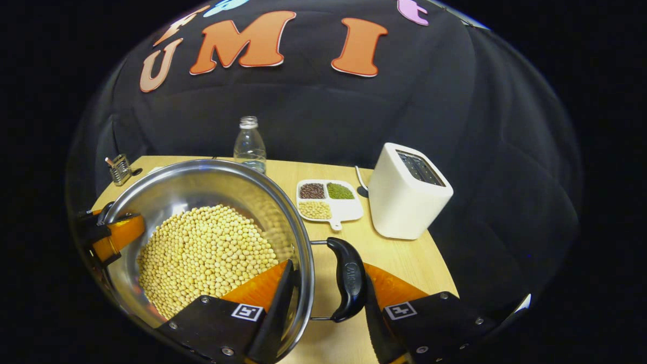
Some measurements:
Query: What's the camera depth reading for pixel (410, 251) in inches?
Result: 12.3
Query: What's the camera depth reading for pixel (338, 137) in inches?
Result: 24.1
Query: What's the camera depth reading for pixel (318, 272) in inches?
Result: 10.0
Query: What's the camera depth reading for pixel (225, 171) in inches?
Result: 7.1
Query: What's the camera depth reading for pixel (295, 177) in inches?
Result: 20.3
